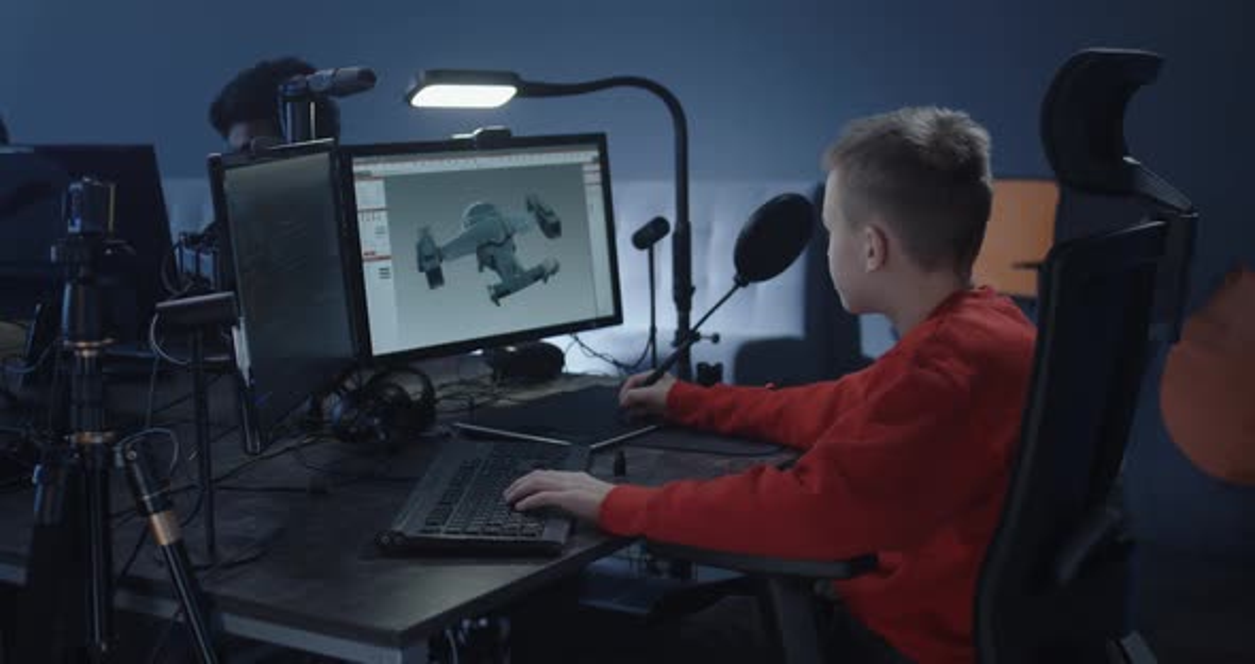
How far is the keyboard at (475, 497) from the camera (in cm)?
147.4
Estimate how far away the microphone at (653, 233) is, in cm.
229.9
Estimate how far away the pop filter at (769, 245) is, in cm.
195.3
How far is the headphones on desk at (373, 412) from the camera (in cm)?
193.1
